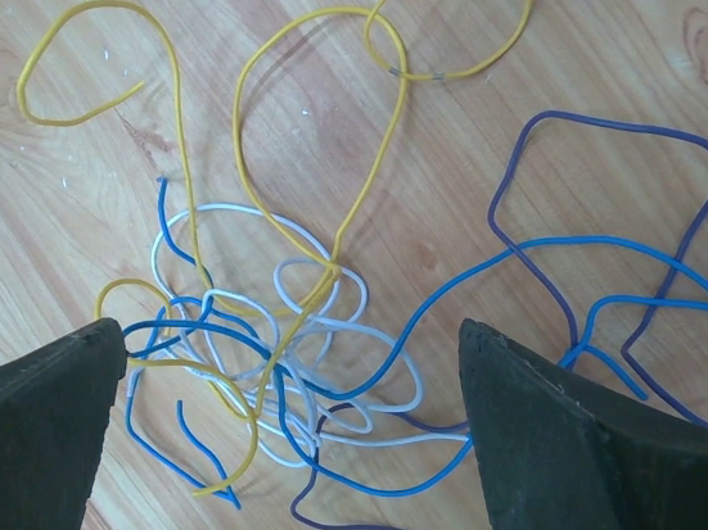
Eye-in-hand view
Is point column 450, row 499 at less than 10 cm from the camera?
=> no
How much is the distance from point column 639, row 119 to point column 422, row 359, in centimeters? A rough figure will do.
=> Best guess: 10 cm.
Going by depth from the camera, is point column 639, row 119 the nearer one relative to point column 445, row 435?
=> yes
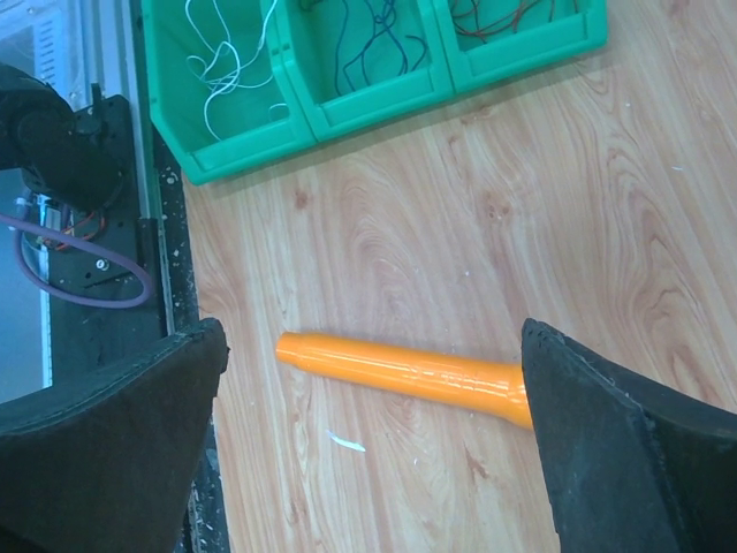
Is point column 252, row 472 at less than 72 cm from the camera?
=> yes
How much is the distance from point column 379, row 157 to point column 358, row 297, in centimeters? A rough figure will do.
=> Best guess: 13 cm.
Going by depth from the camera, is point column 379, row 157 the nearer one relative to point column 67, row 401?
=> no
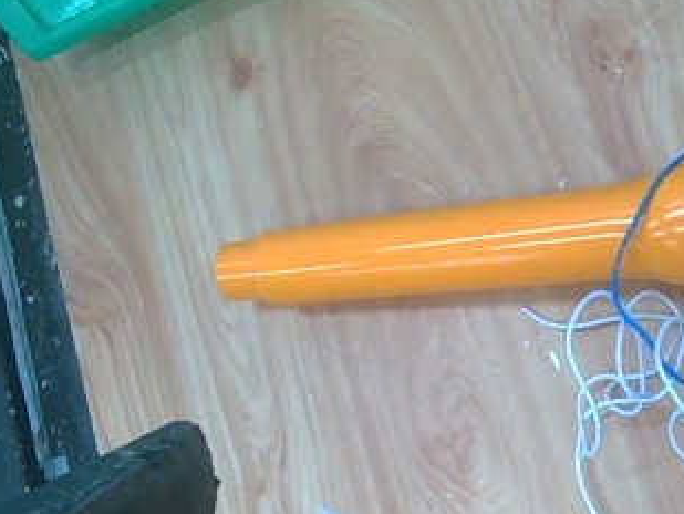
Is point column 224, row 342 at less than 20 cm from the camera?
=> no
How much is the distance from point column 5, row 309 to point column 596, row 178, in centimeters? A rough figure will do.
=> Best guess: 29 cm.
Going by depth from the camera, is point column 131, row 40 the nearer one relative to point column 627, row 271?
=> no
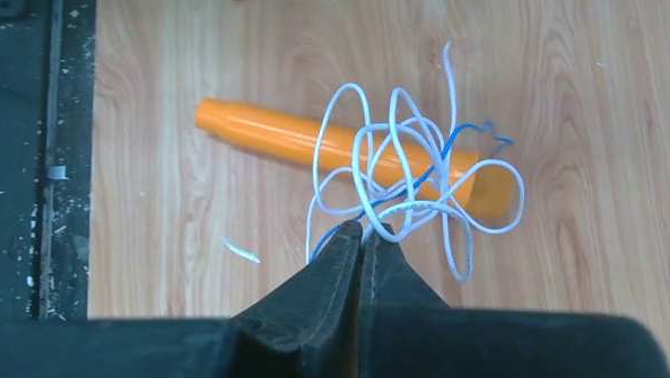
Is point column 488, row 265 at less than 30 cm from the camera?
=> no
How much is the distance from point column 328, row 116 to point column 488, row 265, in centimeters? A rough figure will do.
=> Best guess: 17 cm.
Going by depth from the camera, is point column 109, row 355 the nearer one relative to point column 93, row 150?
=> yes
